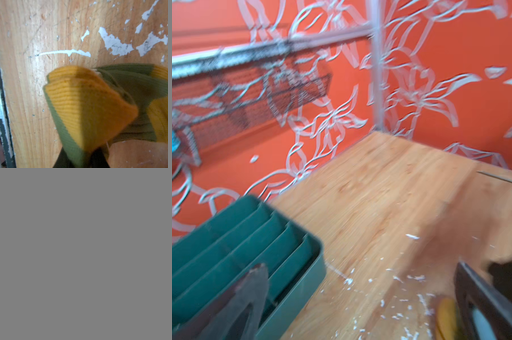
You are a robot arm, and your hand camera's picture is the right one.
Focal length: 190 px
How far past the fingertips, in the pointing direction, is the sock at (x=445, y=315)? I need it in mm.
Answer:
approximately 124 mm
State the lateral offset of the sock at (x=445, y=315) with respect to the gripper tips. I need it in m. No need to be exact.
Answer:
right: 0.16 m
